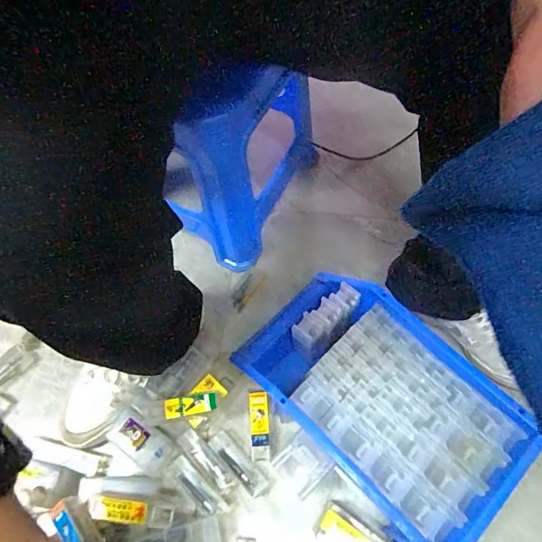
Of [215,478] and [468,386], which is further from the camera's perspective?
[215,478]

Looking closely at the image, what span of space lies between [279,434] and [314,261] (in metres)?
0.301

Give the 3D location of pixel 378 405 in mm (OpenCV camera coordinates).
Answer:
(133, 167, 526)

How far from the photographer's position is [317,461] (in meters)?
0.511

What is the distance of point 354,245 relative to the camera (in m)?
0.787

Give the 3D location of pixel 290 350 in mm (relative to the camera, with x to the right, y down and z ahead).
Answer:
(28, 116, 612)

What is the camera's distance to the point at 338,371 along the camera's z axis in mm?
548

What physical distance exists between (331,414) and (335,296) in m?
0.158

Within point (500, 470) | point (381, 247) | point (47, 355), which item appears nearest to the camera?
point (500, 470)

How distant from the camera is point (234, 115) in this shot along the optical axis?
0.517 meters

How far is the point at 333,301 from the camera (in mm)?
596

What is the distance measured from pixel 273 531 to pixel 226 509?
0.225 ft

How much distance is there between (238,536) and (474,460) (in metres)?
0.319

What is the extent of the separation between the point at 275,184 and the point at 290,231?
12.0 cm

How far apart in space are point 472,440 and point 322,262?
37.0cm

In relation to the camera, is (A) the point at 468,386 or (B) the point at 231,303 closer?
(A) the point at 468,386

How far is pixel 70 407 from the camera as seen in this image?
598mm

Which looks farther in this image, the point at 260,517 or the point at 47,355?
the point at 47,355

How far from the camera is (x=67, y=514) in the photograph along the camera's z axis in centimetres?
49.7

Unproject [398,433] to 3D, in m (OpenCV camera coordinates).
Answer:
(0.156, 0.200, 0.520)

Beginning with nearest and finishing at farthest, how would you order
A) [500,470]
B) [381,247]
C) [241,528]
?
[500,470] → [241,528] → [381,247]

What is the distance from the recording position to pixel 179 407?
0.564 m

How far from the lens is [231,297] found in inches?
27.72
